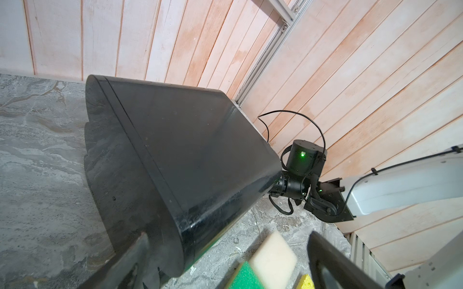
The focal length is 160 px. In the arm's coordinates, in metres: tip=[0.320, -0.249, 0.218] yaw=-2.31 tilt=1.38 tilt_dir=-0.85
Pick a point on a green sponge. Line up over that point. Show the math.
Green sponge: pixel (243, 280)
Spot straight below the gripper: (198, 263)
Error right in the image ≈ 0.138 m
Error up in the image ≈ 0.037 m (measured parallel to the ground, though from here the point appears below the landing spot)
Image right, in the arm's axes = (cos(yaw), sin(yaw)) = (cos(-2.31), sin(-2.31)) = (-0.674, -0.739)
Image up, in the arm's axes = (-sin(yaw), cos(yaw)) = (0.739, -0.674)
Move = error right · image right + error up · image up = 0.138 · (-0.674, -0.739) + 0.037 · (0.739, -0.674) = (-0.066, -0.127) m
Goal = tip + move = (0.320, -0.249) + (-0.066, -0.127) = (0.254, -0.376) m
Distance to move = √((-0.066)² + (-0.127)²) = 0.143 m
Already lined up (within 0.02 m)? 0.143 ≥ 0.02, so no
